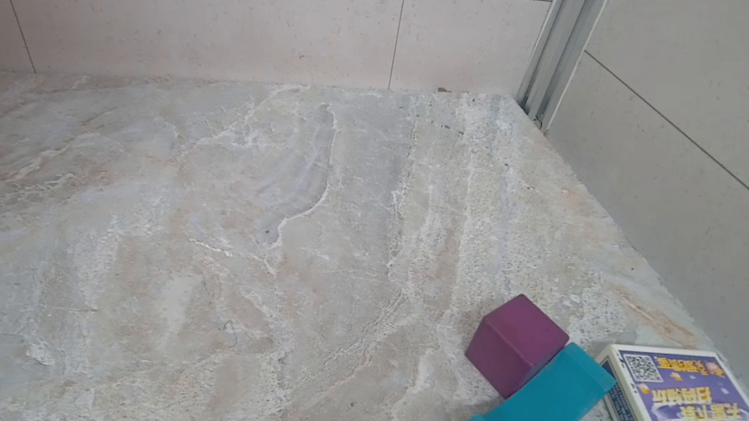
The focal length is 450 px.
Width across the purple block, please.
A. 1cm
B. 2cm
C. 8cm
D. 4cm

D. 4cm

